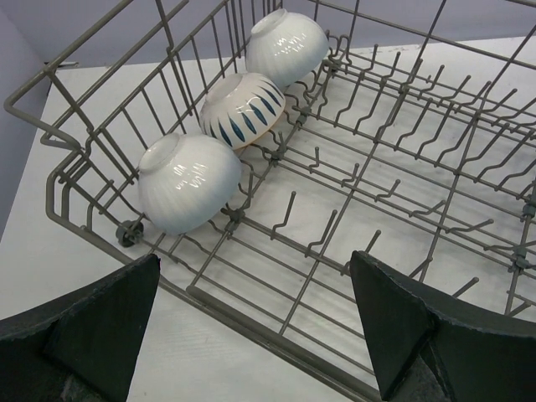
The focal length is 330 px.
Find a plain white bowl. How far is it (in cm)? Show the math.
Position in the image: (287, 46)
Endpoints: (257, 22), (308, 73)
Size in pixels = sqrt((308 - 257)**2 + (73 - 22)**2) = 72 px
Actual size ~ 9.4 cm
Depth = focal length * actual size / size in pixels = 330 * 9.4 / 72 = 43.1 cm
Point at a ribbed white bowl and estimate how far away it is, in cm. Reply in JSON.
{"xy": [186, 182], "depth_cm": 30.3}
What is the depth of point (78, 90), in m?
0.52
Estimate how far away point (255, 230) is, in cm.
38.6
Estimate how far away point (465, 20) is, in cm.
52.6
